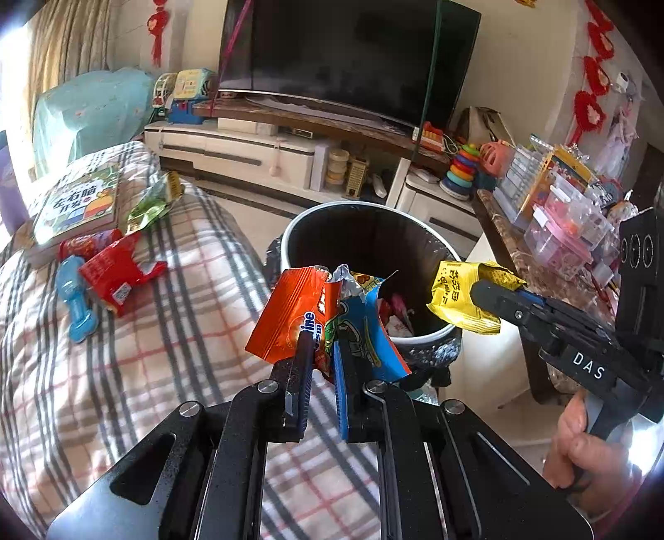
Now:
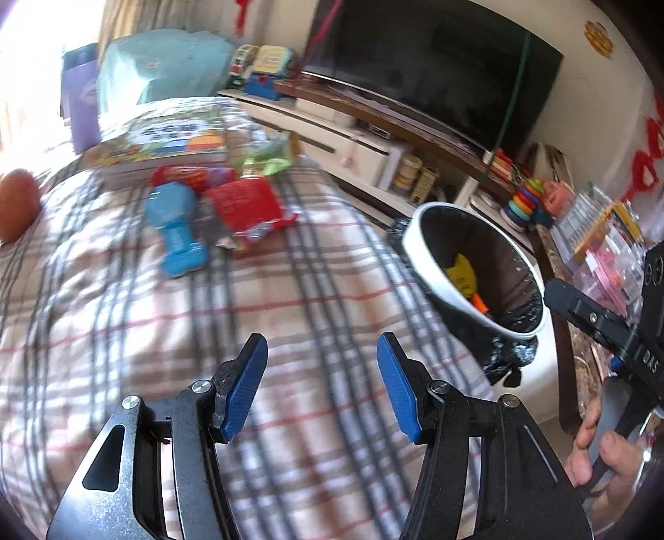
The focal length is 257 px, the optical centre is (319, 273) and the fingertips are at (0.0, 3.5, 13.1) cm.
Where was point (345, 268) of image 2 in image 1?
[208, 306]
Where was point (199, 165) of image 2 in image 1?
[92, 231]
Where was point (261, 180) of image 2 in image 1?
[118, 245]
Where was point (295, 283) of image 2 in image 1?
[161, 331]
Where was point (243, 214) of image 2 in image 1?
[106, 281]
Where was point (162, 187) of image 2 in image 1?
[64, 263]
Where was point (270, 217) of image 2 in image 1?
[132, 276]
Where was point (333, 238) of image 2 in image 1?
[200, 276]
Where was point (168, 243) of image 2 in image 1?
[72, 314]
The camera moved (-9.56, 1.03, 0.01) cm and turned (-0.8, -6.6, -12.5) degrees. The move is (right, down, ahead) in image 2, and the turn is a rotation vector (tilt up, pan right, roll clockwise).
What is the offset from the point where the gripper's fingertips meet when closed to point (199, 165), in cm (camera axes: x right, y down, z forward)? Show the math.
Same point in image 1: (92, 231)
Lens distortion: too large to triangulate
Depth ≈ 24.3 cm
Right of the camera ≈ -13.3 cm
Down from the camera ≈ -11.9 cm
Offset = (right, down, depth) − fingertips = (-13.3, -11.9, 24.3) − (0.0, 3.5, 13.1) = (-13.3, -15.4, 11.2) cm
Between the fingers? no
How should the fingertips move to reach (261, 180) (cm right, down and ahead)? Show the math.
Same point in image 1: (118, 245)
Lens distortion: too large to triangulate
Depth ≈ 17.8 cm
Right of the camera ≈ -4.3 cm
Down from the camera ≈ -6.8 cm
Offset = (right, down, depth) − fingertips = (-4.3, -6.8, 17.8) − (0.0, 3.5, 13.1) = (-4.3, -10.3, 4.7) cm
Between the fingers? no
